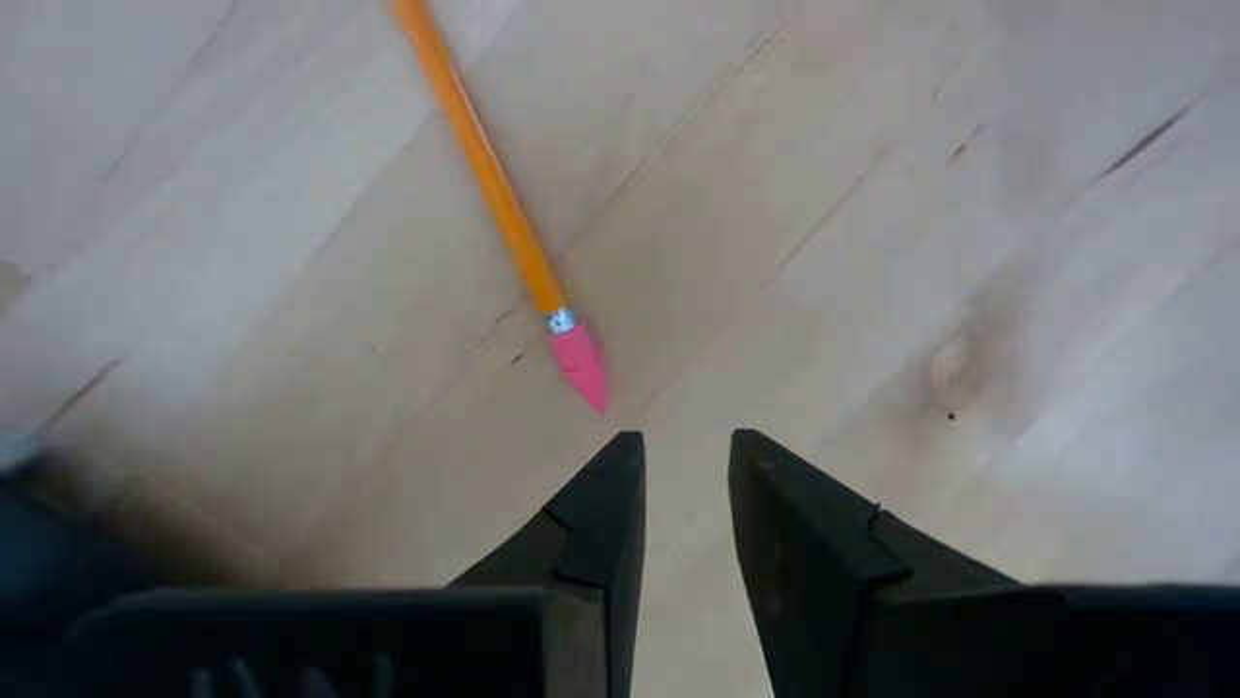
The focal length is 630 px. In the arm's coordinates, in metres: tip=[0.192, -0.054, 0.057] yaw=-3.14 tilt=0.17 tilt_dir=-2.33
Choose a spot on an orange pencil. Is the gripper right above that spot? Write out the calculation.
Orange pencil: at (574, 348)
Going straight down, the gripper lands at: (634, 370)
Gap right in the picture ≈ -0.017 m
Gap up in the picture ≈ 0.007 m
Picture right, in the arm's axes = (cos(yaw), sin(yaw)) = (cos(-3.14), sin(-3.14)) = (-1.000, -0.002)
Picture up, in the arm's axes = (-sin(yaw), cos(yaw)) = (0.002, -1.000)
Move = gap right × picture right + gap up × picture up = -0.017 × (-1.000, -0.002) + 0.007 × (0.002, -1.000) = (0.017, -0.007) m
New position = tip + move = (0.192, -0.054) + (0.017, -0.007) = (0.209, -0.061) m
Length of the move = √(0.017² + (-0.007)²) = 0.018 m
Lined up (within 0.02 m)? 0.018 < 0.02, so yes
